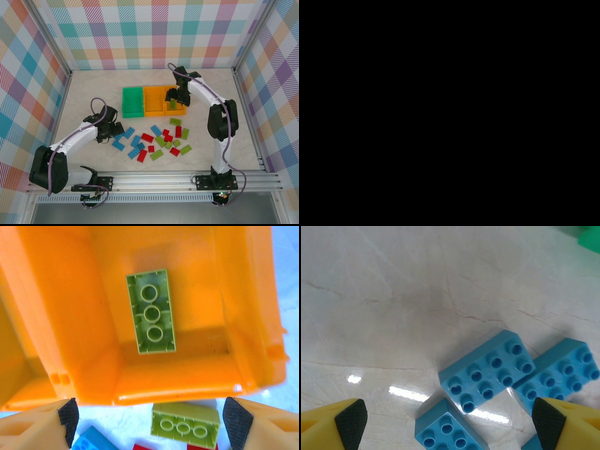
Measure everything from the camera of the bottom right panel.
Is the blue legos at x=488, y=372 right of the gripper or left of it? Confirmed: right.
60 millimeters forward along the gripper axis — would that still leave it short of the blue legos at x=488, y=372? Nope
